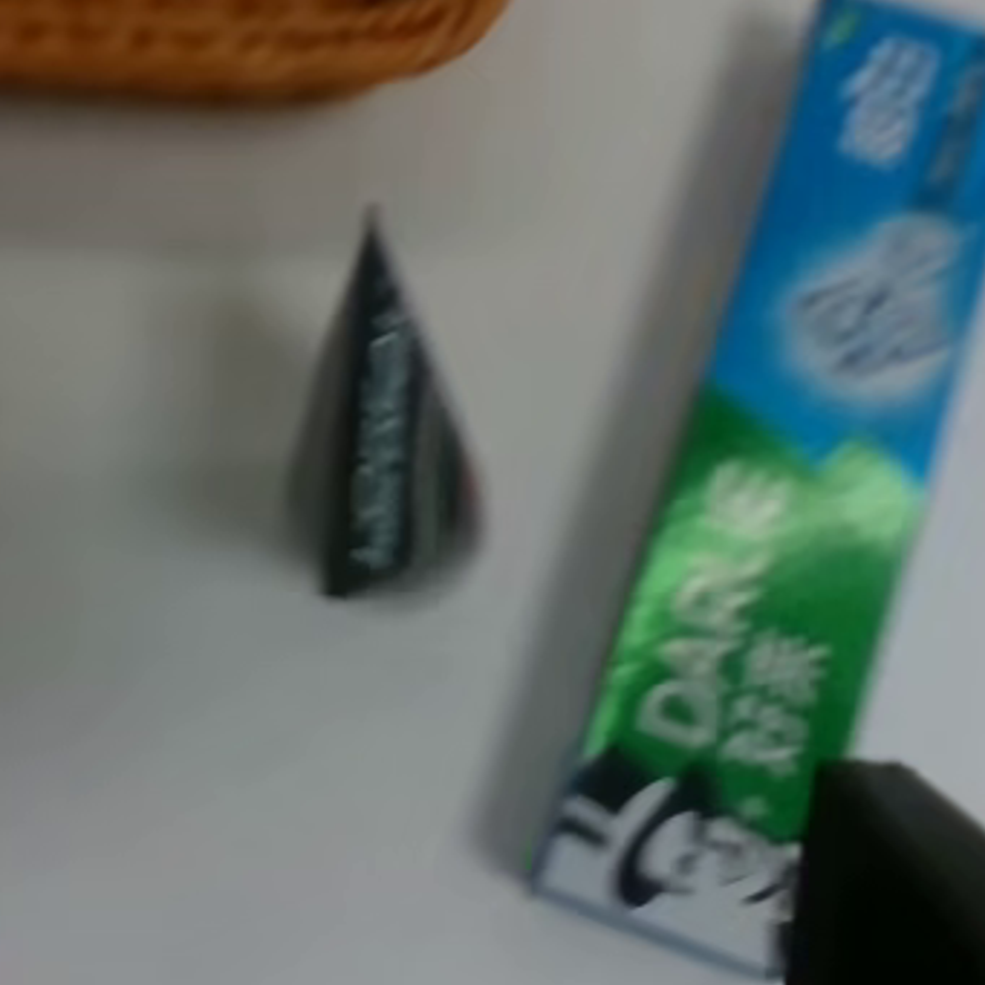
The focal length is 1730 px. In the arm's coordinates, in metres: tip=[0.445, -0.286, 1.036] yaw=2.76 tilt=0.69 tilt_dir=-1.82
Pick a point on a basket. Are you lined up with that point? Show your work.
Basket: at (1, 36)
Where the gripper would land if it went straight down: (498, 963)
Offset right in the picture ~ -0.100 m
Offset up in the picture ~ 0.192 m
Picture right, in the arm's axes = (cos(yaw), sin(yaw)) = (cos(2.76), sin(2.76)) = (-0.928, 0.372)
Picture up, in the arm's axes = (-sin(yaw), cos(yaw)) = (-0.372, -0.928)
Move = offset right * picture right + offset up * picture up = -0.100 * (-0.928, 0.372) + 0.192 * (-0.372, -0.928) = (0.021, -0.215) m
New position = tip + move = (0.445, -0.286) + (0.021, -0.215) = (0.466, -0.501) m
Distance to move = sqrt(0.021**2 + (-0.215)**2) = 0.216 m
Lined up (within 0.02 m)? 0.216 >= 0.02, so no
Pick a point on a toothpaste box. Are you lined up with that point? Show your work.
Toothpaste box: at (795, 466)
Where the gripper would land if it went straight down: (498, 963)
Offset right in the picture ~ 0.071 m
Offset up in the picture ~ 0.106 m
Picture right, in the arm's axes = (cos(yaw), sin(yaw)) = (cos(2.76), sin(2.76)) = (-0.928, 0.372)
Picture up, in the arm's axes = (-sin(yaw), cos(yaw)) = (-0.372, -0.928)
Move = offset right * picture right + offset up * picture up = 0.071 * (-0.928, 0.372) + 0.106 * (-0.372, -0.928) = (-0.105, -0.072) m
New position = tip + move = (0.445, -0.286) + (-0.105, -0.072) = (0.340, -0.358) m
Distance to move = sqrt((-0.105)**2 + (-0.072)**2) = 0.127 m
Lined up (within 0.02 m)? 0.127 >= 0.02, so no
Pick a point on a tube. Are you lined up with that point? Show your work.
Tube: at (388, 434)
Where the gripper would land if it went straight down: (498, 963)
Offset right in the picture ~ -0.017 m
Offset up in the picture ~ 0.098 m
Picture right, in the arm's axes = (cos(yaw), sin(yaw)) = (cos(2.76), sin(2.76)) = (-0.928, 0.372)
Picture up, in the arm's axes = (-sin(yaw), cos(yaw)) = (-0.372, -0.928)
Move = offset right * picture right + offset up * picture up = -0.017 * (-0.928, 0.372) + 0.098 * (-0.372, -0.928) = (-0.021, -0.097) m
New position = tip + move = (0.445, -0.286) + (-0.021, -0.097) = (0.424, -0.383) m
Distance to move = sqrt((-0.021)**2 + (-0.097)**2) = 0.099 m
Lined up (within 0.02 m)? 0.099 >= 0.02, so no
